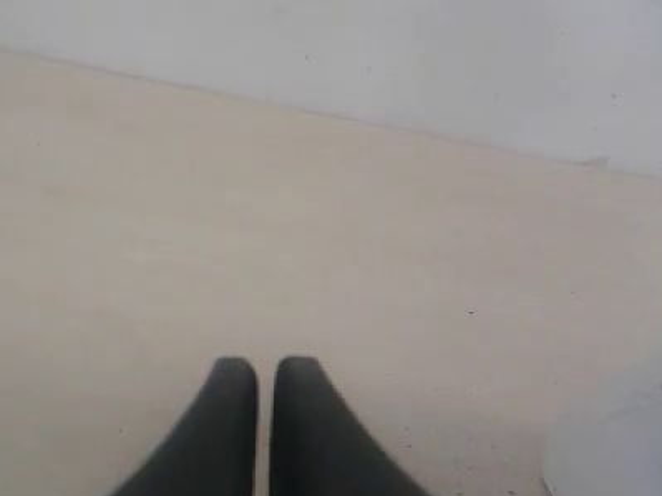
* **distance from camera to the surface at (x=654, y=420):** 45.2 centimetres
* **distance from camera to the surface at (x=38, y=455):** 33.7 centimetres
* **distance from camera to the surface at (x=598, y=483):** 40.9 centimetres
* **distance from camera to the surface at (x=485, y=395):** 44.7 centimetres
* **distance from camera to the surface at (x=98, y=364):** 38.9 centimetres
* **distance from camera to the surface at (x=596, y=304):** 55.8 centimetres
